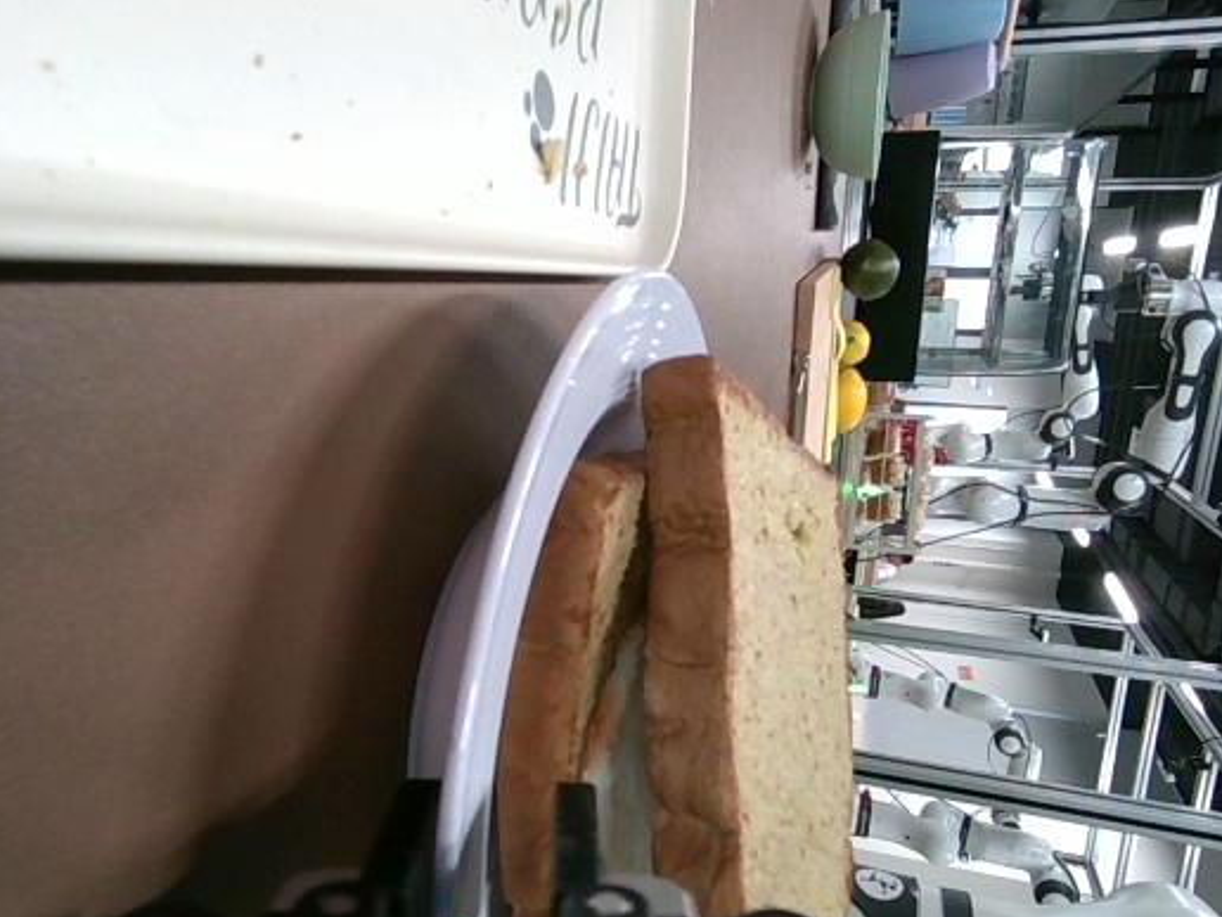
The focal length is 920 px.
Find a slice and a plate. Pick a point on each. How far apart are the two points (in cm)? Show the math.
Slice: pixel (579, 614), depth: about 20.2 cm
Plate: pixel (640, 321), depth: about 20.5 cm
Difference in the image plane: about 6.7 cm
Depth difference = 20.5 - 20.2 = 0.3 cm
Distance = sqrt(difference in the image plane^2 + depth difference^2) = sqrt(6.7^2 + 0.3^2) = 6.7 cm
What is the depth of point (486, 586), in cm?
13.6
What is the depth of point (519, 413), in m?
0.231
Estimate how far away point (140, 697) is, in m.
0.118
